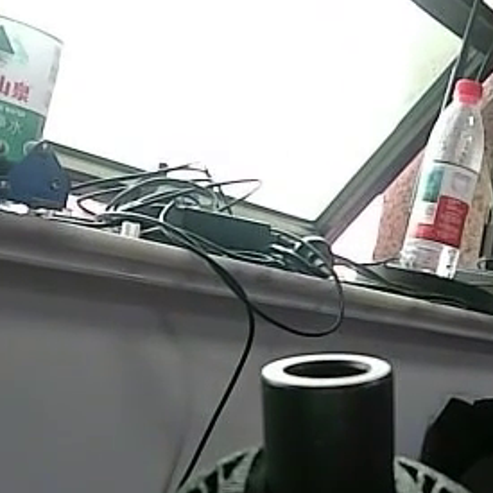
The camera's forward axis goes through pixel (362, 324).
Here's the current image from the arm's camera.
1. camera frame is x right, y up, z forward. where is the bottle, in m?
(0.106, 0.202, 0.960)
